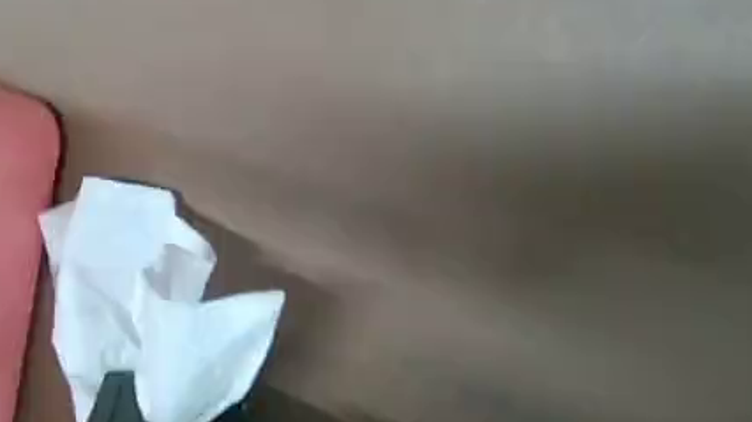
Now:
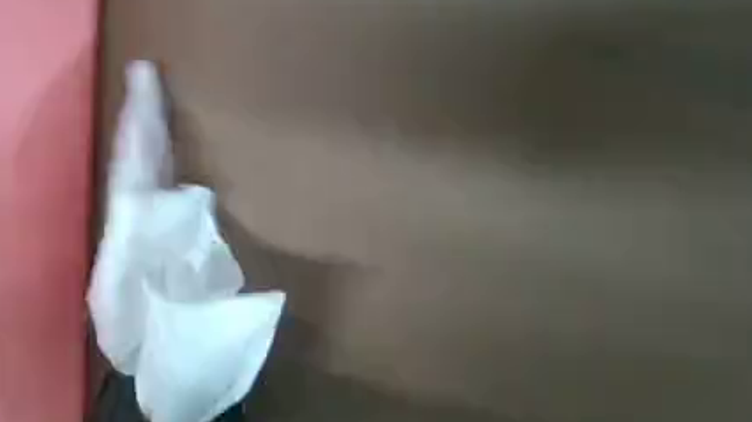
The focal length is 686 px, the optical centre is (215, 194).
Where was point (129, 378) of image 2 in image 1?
on the gripper
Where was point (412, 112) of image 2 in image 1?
[277, 365]
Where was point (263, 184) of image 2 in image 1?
hidden
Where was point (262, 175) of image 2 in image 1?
hidden
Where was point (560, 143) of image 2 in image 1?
[381, 416]
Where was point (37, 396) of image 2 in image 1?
out of view
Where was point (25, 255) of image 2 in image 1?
out of view
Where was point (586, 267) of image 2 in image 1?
out of view
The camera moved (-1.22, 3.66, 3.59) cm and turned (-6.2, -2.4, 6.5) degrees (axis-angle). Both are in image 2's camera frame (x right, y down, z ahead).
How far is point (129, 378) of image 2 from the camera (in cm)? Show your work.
Same point in image 1: it moves with the camera, so can't triangulate
Depth ≈ 14.5 cm
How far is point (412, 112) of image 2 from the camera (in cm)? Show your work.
Same point in image 1: (277, 365)
Lens distortion: small
Corrected for the turn = (277, 365) rotated by (6.2, 2.4, -6.5) degrees = (319, 279)
Parallax in y = 279 − 112 = 167 px
Pixels from centre = 279 − 194 = 85 px
Depth = (focal length × move down − pixels from centre × move ahead) ÷ parallax = (686 × 3.66 − 85 × 3.59) ÷ 167 = (2510.76 − 305.15) ÷ 167 = 2205.61 ÷ 167 = 13.2 cm
